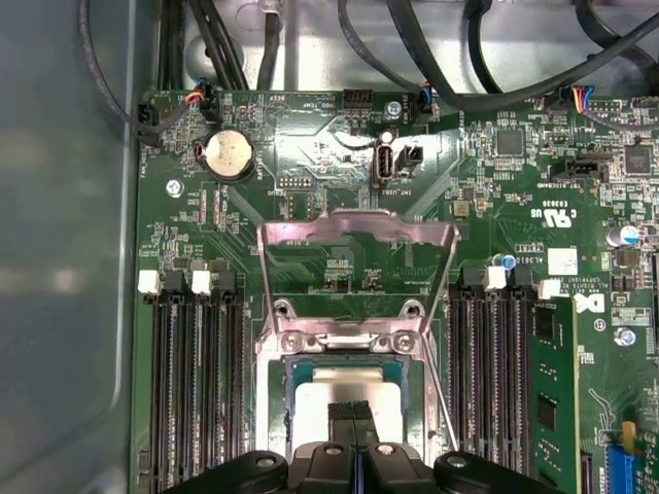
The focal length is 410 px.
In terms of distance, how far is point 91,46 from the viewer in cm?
13.7

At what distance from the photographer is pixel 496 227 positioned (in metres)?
0.178

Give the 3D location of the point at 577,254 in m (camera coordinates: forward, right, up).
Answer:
(0.178, 0.109, -0.002)

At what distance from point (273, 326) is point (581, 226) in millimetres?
141

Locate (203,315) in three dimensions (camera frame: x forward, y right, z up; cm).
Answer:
(16.9, -5.1, -2.7)

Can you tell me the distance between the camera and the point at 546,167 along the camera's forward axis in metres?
0.180

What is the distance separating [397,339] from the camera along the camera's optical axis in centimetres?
16.8

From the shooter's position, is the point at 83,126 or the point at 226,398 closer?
the point at 83,126

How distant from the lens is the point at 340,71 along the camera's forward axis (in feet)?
0.639

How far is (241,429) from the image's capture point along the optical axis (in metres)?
0.169

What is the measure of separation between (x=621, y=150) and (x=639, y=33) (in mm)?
47

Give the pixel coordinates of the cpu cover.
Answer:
[355, 225]

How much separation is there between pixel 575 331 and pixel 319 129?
0.127 metres

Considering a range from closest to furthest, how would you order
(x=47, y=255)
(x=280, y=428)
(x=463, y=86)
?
(x=47, y=255) → (x=280, y=428) → (x=463, y=86)

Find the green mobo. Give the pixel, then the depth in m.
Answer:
(494, 186), 0.179 m

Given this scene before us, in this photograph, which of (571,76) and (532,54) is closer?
(571,76)

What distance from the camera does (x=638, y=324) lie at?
0.578 feet

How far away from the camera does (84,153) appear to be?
141 mm

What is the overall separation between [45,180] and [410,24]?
12.1 centimetres
